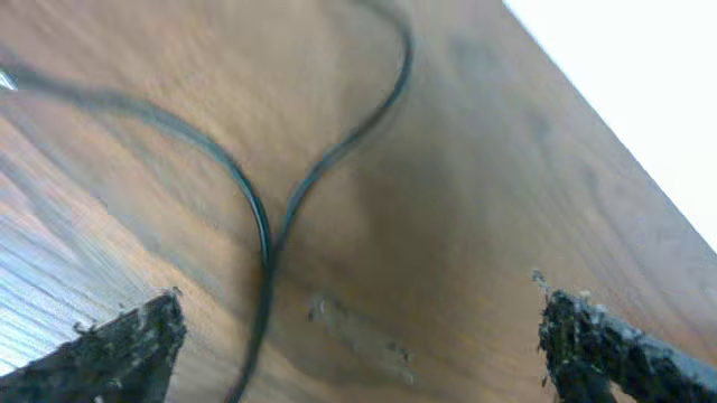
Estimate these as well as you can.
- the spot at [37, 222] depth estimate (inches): 6.0
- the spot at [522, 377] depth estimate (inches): 10.0
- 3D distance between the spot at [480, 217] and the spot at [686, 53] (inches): 8.1
